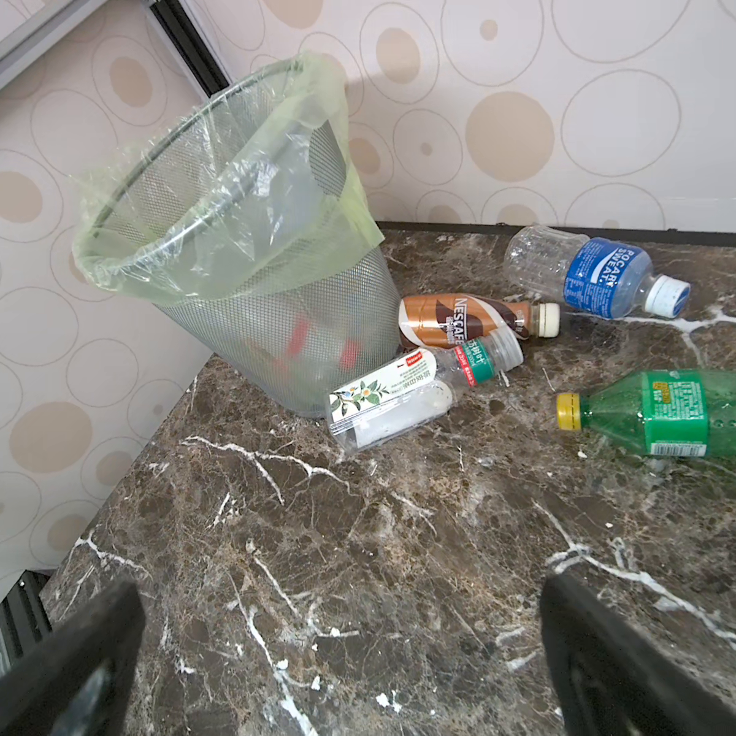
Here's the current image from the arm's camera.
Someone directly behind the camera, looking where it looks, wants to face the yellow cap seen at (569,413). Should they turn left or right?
Right

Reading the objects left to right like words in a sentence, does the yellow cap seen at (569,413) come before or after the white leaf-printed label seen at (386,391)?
After

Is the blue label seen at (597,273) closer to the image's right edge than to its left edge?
Yes

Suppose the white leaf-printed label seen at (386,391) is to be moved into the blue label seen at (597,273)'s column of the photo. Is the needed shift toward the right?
Yes

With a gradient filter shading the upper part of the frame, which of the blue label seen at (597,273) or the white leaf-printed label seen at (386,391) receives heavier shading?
The blue label

